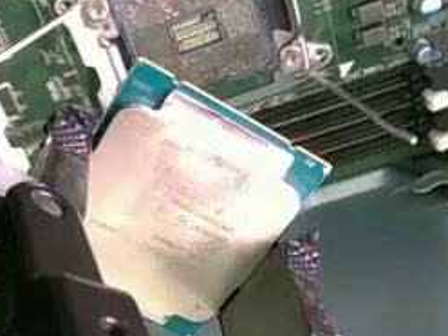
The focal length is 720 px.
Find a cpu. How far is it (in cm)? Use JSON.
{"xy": [203, 198], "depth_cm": 14.3}
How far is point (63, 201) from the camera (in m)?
0.116
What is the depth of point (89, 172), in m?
0.140
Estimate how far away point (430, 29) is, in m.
0.296
